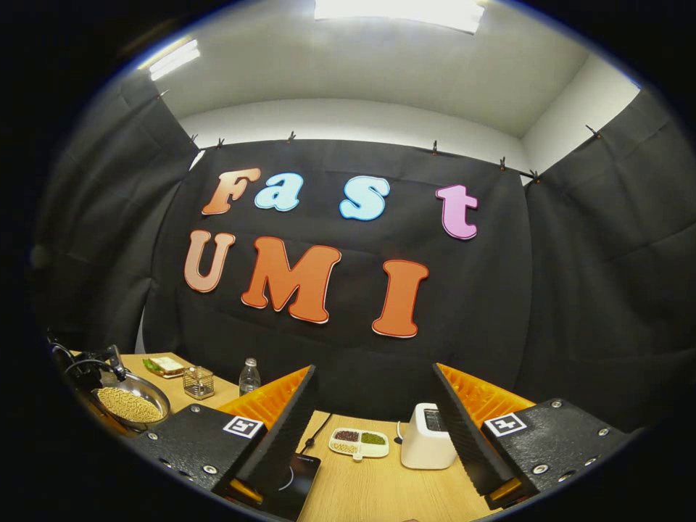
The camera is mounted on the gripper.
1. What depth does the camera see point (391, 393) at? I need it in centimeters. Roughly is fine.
63cm
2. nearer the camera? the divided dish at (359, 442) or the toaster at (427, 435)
The toaster
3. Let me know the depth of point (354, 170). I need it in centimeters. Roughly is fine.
87cm
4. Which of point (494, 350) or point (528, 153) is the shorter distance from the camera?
Point (494, 350)
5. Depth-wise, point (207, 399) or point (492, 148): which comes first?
Point (207, 399)
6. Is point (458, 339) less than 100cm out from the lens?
Yes
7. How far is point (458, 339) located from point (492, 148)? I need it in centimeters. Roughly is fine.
178cm
